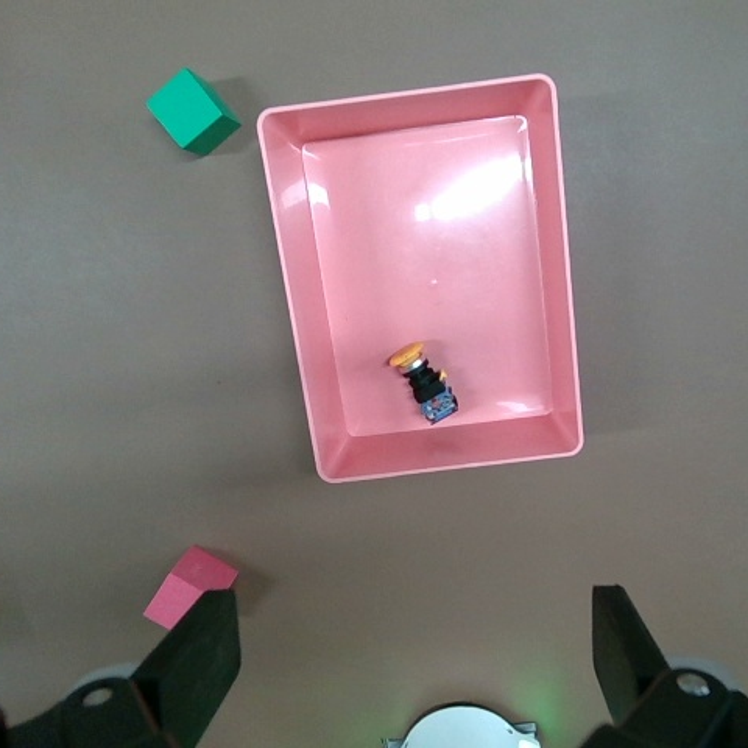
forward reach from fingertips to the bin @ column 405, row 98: 358 millimetres.
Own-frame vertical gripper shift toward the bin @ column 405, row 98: Up.
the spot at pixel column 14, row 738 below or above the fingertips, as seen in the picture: Below.
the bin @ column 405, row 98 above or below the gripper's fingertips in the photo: Above.
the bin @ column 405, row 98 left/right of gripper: Left.
